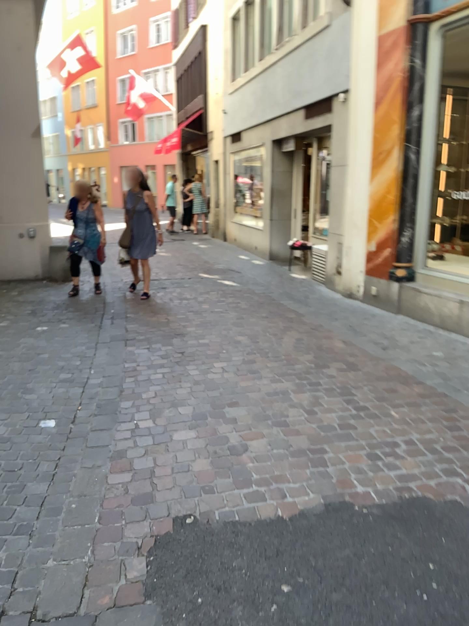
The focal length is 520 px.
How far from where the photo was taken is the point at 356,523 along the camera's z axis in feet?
7.17

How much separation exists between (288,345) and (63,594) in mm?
3110

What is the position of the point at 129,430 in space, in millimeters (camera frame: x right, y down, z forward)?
(-619, 695, 3062)

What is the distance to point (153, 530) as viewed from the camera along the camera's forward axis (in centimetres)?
216

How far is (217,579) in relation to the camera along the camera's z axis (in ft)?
6.16

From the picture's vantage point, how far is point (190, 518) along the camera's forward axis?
2238 millimetres

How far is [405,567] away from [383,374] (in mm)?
2197

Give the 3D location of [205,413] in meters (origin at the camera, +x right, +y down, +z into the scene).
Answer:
(-0.19, 0.64, 3.27)

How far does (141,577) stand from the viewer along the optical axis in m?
1.90

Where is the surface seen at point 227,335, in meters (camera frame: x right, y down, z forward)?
(-0.08, 0.23, 4.98)

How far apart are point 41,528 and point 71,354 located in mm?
2381

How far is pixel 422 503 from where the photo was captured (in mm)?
2328

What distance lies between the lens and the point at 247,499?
2.37 m

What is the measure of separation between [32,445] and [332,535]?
1709mm

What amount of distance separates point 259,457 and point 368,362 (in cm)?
187

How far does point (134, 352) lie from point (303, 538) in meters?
2.74

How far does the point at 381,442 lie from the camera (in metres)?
2.90

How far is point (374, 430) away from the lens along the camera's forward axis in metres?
3.05
